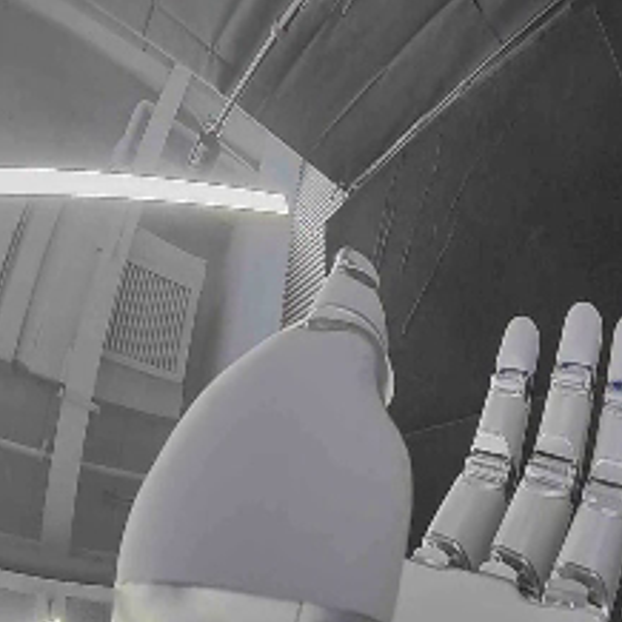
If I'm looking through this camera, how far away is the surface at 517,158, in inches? 39.0 inches.
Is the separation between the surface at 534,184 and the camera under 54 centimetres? No.
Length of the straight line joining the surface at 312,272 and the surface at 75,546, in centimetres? 170.0 centimetres.
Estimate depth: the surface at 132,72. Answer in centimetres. 239.4 centimetres.
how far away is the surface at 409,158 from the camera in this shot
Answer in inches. 52.7 inches.
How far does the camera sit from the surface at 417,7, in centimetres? 108.3 centimetres.
